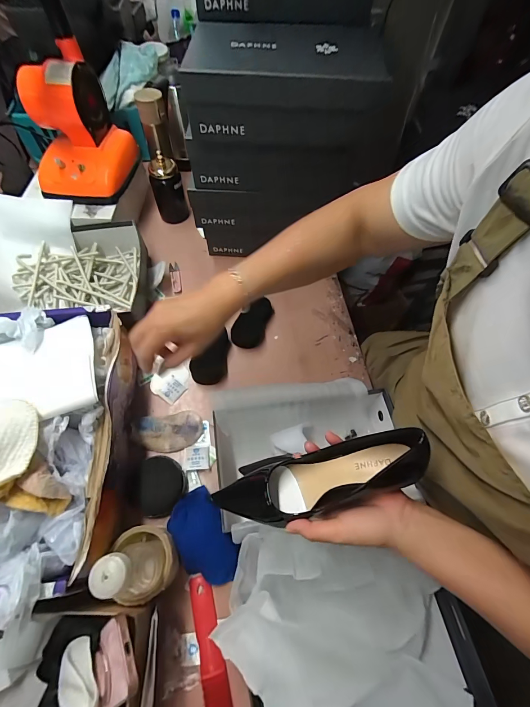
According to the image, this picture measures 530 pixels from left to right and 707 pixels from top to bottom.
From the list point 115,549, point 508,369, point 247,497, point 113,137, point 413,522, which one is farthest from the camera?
point 113,137

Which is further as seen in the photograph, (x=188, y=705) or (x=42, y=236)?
(x=42, y=236)

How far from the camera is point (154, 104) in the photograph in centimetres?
71.5

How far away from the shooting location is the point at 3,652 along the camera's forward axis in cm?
38.7

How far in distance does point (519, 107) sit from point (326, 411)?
16.95 inches

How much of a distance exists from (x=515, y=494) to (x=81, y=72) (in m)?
0.929

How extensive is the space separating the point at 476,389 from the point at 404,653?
1.322 ft

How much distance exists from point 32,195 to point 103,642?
82.1 cm

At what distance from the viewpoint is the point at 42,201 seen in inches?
27.49

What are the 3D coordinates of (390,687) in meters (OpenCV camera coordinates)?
(0.156, 0.415, 0.399)

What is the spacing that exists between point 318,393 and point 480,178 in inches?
14.38

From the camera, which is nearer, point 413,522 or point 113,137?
point 413,522

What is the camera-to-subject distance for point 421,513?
322 millimetres

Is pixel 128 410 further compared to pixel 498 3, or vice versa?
pixel 498 3

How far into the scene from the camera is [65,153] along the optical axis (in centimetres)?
68.9

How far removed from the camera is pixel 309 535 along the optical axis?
0.336 m

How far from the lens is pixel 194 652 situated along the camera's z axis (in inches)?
17.65

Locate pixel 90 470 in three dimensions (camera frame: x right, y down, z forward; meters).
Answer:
(-0.234, 0.157, 0.430)

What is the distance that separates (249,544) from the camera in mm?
436

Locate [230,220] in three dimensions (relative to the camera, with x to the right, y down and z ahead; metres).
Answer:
(-0.075, -0.287, 0.692)

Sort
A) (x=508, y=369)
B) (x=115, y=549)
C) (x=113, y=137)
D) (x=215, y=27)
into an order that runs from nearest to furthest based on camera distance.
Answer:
(x=508, y=369)
(x=115, y=549)
(x=215, y=27)
(x=113, y=137)

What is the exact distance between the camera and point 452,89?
2.976 ft

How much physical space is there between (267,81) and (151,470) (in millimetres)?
668
